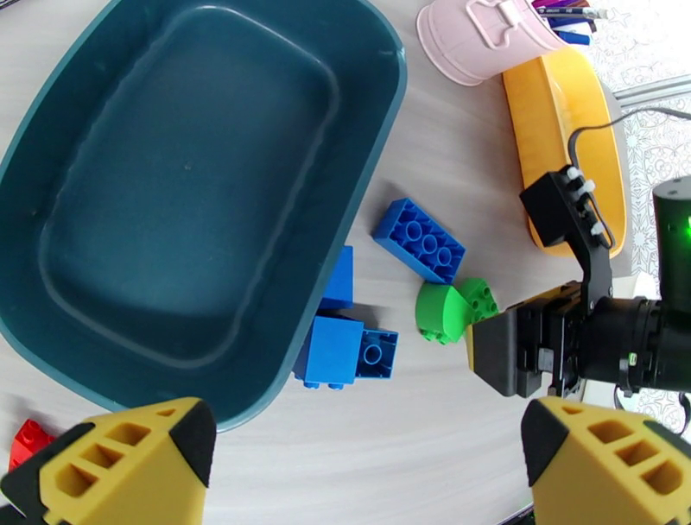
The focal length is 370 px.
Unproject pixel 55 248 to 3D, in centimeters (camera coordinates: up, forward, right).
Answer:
(0.4, 14.7, -16.9)

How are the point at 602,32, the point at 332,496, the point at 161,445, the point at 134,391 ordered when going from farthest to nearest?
the point at 602,32 > the point at 332,496 > the point at 134,391 > the point at 161,445

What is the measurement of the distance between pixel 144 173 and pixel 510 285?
1.041 ft

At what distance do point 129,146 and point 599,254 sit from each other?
0.974 ft

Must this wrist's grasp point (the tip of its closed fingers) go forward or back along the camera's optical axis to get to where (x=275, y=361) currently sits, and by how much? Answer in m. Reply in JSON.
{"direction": "forward", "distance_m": 0.064}

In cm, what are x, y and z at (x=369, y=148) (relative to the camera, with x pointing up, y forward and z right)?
(5.4, 17.8, 0.7)

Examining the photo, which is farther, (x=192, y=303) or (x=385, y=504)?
(x=385, y=504)

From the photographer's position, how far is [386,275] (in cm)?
25.6

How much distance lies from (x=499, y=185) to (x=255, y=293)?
244 mm

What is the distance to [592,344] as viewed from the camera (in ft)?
0.590

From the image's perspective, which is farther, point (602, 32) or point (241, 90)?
point (602, 32)

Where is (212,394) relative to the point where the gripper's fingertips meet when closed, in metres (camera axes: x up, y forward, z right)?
(-0.020, 0.068, -0.073)

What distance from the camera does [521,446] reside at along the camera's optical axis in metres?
0.350

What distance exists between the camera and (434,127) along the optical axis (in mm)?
282

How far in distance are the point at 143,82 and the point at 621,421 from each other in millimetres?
267

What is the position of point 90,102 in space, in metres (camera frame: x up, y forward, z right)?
(0.086, 0.144, -0.149)

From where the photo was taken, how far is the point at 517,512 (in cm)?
36.3

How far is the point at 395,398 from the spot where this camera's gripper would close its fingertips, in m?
0.180

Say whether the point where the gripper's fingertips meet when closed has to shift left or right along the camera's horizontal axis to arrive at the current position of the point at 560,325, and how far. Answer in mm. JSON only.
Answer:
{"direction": "right", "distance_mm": 114}

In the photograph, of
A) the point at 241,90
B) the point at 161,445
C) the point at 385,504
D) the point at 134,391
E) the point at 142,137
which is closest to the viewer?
the point at 161,445

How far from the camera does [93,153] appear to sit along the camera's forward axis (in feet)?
0.520

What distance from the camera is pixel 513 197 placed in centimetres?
33.2

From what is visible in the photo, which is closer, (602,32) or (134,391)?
(134,391)

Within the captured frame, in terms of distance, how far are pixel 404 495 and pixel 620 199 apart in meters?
0.403

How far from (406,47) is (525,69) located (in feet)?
0.407

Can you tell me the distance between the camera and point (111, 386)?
12.3 centimetres

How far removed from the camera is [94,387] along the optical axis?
11.2 centimetres
